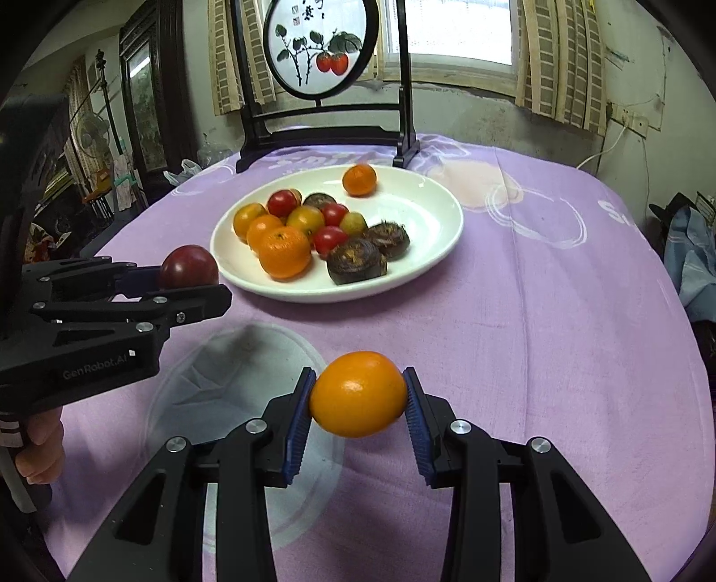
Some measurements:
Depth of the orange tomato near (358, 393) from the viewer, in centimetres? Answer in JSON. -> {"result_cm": 9.3}
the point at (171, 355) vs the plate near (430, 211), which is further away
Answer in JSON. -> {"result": "plate near (430, 211)"}
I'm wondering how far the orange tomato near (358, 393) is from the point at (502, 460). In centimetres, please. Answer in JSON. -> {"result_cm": 5.3}
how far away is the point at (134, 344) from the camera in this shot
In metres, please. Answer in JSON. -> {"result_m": 0.067}
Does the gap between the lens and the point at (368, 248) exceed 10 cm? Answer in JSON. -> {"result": true}
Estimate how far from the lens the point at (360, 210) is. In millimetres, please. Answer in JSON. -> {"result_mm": 309}
